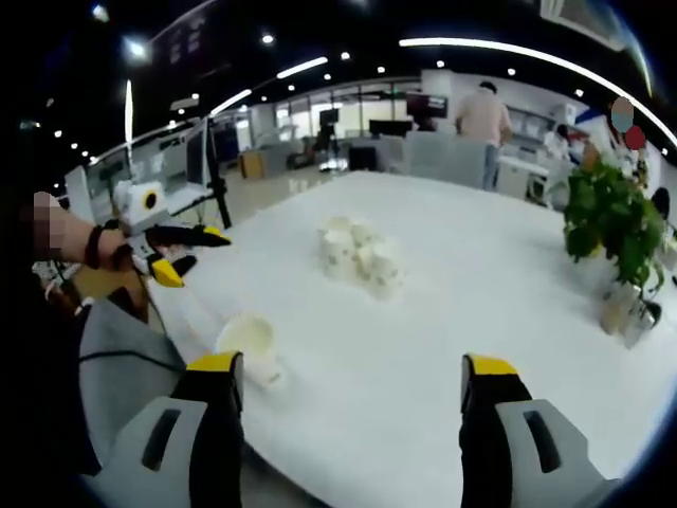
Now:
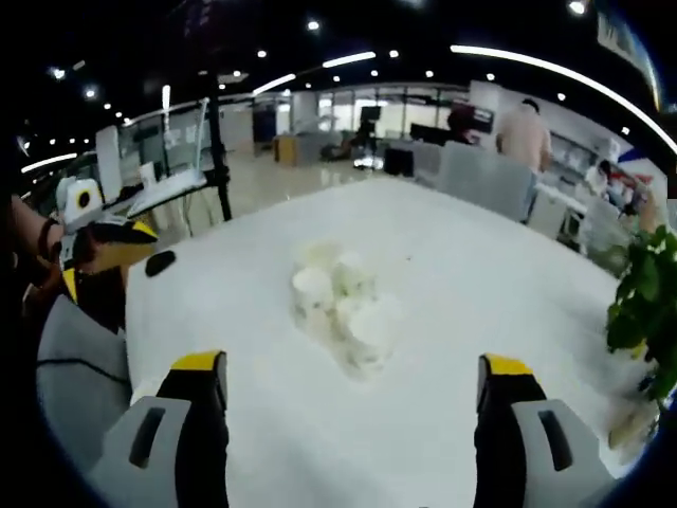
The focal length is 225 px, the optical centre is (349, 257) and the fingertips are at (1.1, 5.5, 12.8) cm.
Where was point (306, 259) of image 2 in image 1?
[326, 227]
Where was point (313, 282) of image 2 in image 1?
[340, 237]
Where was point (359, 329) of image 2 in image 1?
[382, 251]
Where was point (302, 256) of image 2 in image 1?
[322, 225]
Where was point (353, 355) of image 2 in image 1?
[379, 275]
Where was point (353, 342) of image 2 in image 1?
[379, 263]
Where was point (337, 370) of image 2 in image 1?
[369, 296]
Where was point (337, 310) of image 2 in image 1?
[360, 256]
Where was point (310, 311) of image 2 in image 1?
[341, 258]
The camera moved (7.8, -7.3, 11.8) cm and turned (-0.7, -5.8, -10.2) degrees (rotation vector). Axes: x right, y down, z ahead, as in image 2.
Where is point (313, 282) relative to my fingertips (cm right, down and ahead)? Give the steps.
Match in image 1: (340, 237)
Lens distortion: small
With the camera's turn undone = (340, 237) rotated by (0.7, 5.8, 10.2) degrees = (367, 235)
Disparity in x = 367 - 313 = 54 px
Pixels from centre = 367 - 349 = 18 px
Depth = (focal length * move right - pixels from centre * move ahead) / disparity = (225 * 7.8 - 18 * 11.8) / 54 = (1755 - 212.4) / 54 = 1542.6 / 54 = 28.6 cm
Right of the camera = (x - centre x) * depth / focal length = (313 - 349) * 28.6 / 225 = -4.6 cm
Down from the camera = (y - centre y) * depth / focal length = (282 - 257) * 28.6 / 225 = 3.2 cm
Offset = (right, down, depth) - fingertips = (-4.6, 3.2, 28.6) - (1.1, 5.5, 12.8) = (-5.7, -2.3, 15.8) cm
Between the fingers? no
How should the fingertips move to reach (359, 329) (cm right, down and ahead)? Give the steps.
Match in image 1: (382, 251)
Lens distortion: small
With the camera's turn undone = (382, 251) rotated by (0.7, 5.8, 10.2) degrees = (406, 256)
Disparity in y = 256 - 329 = -73 px
Pixels from centre = 256 - 257 = -1 px
Depth = (focal length * move down - pixels from centre * move ahead) / disparity = (225 * (-7.3) - (-1) * 11.8) / (-73) = (-1642.5 - (-11.8)) / (-73) = -1630.7 / (-73) = 22.3 cm
Right of the camera: about 0.9 cm
Down from the camera: about 7.4 cm
Offset = (right, down, depth) - fingertips = (0.9, 7.4, 22.3) - (1.1, 5.5, 12.8) = (-0.2, 1.9, 9.5) cm
Between the fingers? no
